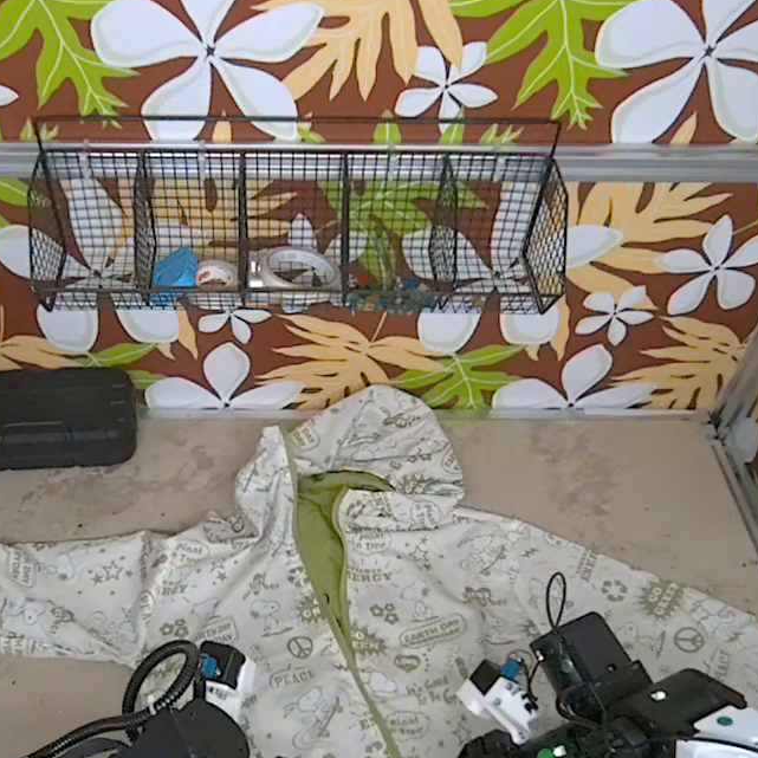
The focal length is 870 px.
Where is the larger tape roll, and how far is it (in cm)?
(317, 269), 99.5 cm
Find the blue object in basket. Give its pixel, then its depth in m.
(181, 269), 0.944 m
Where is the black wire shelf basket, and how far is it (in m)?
(173, 212), 0.977 m
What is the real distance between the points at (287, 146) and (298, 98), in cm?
4.8
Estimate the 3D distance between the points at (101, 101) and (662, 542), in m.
0.854
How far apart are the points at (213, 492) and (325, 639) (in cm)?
26.8
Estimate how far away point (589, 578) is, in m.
1.052
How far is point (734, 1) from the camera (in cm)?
84.0
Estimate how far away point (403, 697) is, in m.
0.952
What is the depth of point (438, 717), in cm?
93.1
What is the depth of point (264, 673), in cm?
97.3
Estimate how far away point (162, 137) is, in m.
0.946
